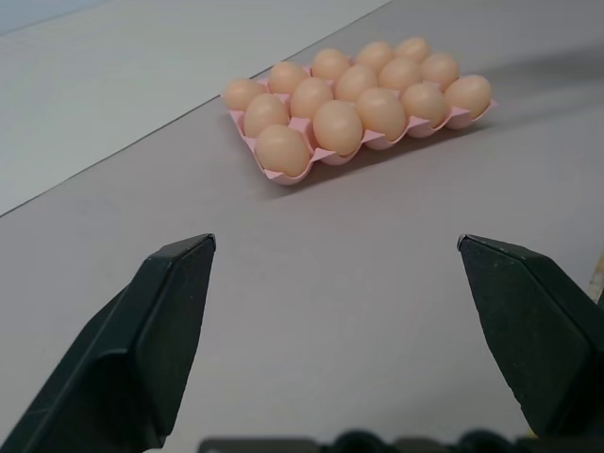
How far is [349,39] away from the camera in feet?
1.64

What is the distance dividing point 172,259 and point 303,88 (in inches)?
11.12

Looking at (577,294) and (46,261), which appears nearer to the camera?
(577,294)

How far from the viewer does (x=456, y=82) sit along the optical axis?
331 mm

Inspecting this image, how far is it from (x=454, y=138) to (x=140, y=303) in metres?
0.34

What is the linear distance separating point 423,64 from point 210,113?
0.729 ft

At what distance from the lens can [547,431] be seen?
0.07m

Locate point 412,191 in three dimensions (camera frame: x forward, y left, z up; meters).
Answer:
(0.300, -0.091, 0.030)

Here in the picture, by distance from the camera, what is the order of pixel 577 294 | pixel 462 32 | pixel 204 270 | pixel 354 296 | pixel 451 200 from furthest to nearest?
pixel 462 32
pixel 451 200
pixel 354 296
pixel 204 270
pixel 577 294

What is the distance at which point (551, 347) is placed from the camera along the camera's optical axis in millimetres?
66

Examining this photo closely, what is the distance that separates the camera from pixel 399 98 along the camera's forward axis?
0.33 meters

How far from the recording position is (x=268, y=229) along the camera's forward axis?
27.9 cm

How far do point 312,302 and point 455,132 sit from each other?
226 millimetres

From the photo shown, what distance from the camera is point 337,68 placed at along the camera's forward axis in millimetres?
358

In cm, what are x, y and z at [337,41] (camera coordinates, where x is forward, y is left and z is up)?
(49.8, -4.9, 25.5)

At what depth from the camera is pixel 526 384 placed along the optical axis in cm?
7.4

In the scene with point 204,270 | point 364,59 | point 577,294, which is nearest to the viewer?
point 577,294

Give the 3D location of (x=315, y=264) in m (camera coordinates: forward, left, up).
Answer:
(0.254, -0.010, -0.025)

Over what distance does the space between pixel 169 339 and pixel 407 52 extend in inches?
15.54

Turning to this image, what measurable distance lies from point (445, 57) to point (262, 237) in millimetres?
254

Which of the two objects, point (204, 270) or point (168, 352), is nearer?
point (168, 352)

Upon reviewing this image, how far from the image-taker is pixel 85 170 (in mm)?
336

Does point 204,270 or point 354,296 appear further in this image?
point 354,296
